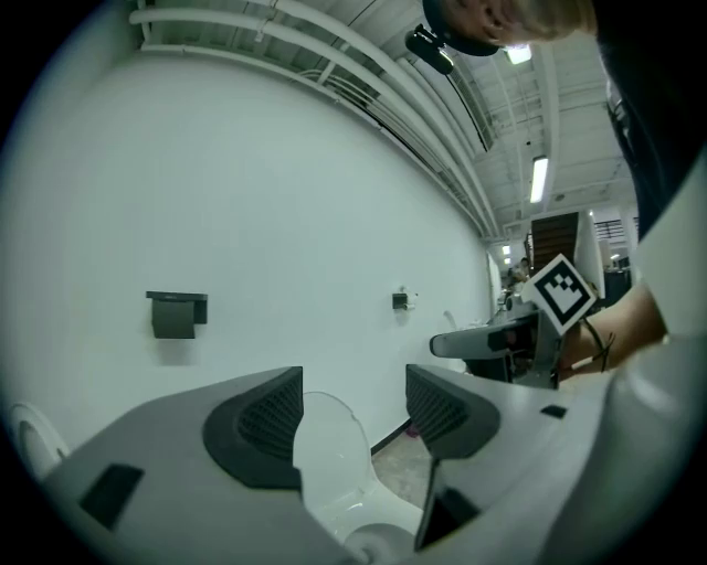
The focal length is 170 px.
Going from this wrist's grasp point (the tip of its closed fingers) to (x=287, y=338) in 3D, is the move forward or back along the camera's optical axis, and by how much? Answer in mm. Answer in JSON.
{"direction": "forward", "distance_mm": 509}

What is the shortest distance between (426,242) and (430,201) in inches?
24.29

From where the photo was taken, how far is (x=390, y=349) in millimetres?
1015

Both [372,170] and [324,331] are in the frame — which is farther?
[372,170]

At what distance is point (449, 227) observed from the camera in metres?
2.014

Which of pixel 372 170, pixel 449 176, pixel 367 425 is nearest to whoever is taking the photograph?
pixel 367 425

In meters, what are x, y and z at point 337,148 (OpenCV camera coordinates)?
(-0.119, -0.863, 0.890)

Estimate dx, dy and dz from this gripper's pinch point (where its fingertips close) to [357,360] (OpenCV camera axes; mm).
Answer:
(-1, 359, 722)

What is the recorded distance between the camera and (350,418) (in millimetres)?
434

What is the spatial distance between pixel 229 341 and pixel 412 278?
1196mm

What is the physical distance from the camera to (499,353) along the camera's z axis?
0.407 feet

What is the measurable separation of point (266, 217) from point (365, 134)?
3.812ft

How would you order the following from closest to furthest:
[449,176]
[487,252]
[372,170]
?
1. [372,170]
2. [449,176]
3. [487,252]

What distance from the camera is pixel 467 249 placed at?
8.564ft

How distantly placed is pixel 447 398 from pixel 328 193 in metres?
0.943

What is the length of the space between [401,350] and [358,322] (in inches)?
18.07

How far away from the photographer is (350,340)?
2.693ft

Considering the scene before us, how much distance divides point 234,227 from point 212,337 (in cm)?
40.0

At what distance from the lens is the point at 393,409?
0.991m

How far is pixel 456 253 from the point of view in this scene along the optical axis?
6.913ft

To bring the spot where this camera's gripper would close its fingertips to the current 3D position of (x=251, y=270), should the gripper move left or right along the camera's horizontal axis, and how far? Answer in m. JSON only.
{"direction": "left", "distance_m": 0.397}

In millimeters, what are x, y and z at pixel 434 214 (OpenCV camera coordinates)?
(901, -784, 1725)

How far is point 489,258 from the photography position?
4351 millimetres

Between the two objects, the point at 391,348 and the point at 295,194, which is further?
the point at 391,348

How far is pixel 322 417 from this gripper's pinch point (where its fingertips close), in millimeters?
442

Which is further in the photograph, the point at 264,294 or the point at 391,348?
the point at 391,348

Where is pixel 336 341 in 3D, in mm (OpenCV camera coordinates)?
(-94, 282, 766)
